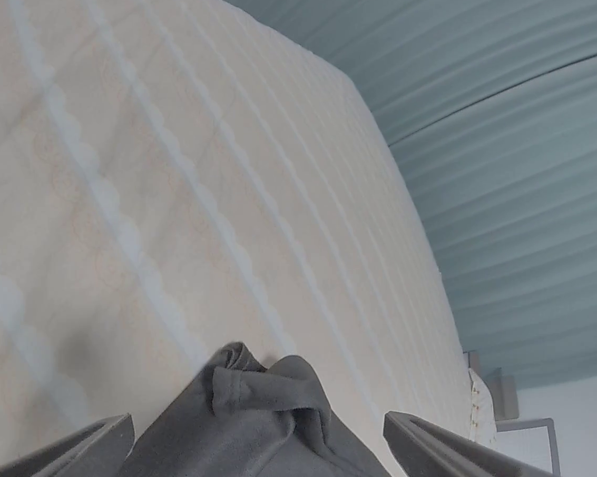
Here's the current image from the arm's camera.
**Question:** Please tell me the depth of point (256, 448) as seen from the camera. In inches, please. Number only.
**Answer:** 5.7

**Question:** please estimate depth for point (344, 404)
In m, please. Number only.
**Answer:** 0.258

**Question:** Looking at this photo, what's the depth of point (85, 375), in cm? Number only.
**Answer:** 9.8

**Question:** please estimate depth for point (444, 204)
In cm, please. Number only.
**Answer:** 134.0

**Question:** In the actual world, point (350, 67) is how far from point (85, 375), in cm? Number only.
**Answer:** 158.0

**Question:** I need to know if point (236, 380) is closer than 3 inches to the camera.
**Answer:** no

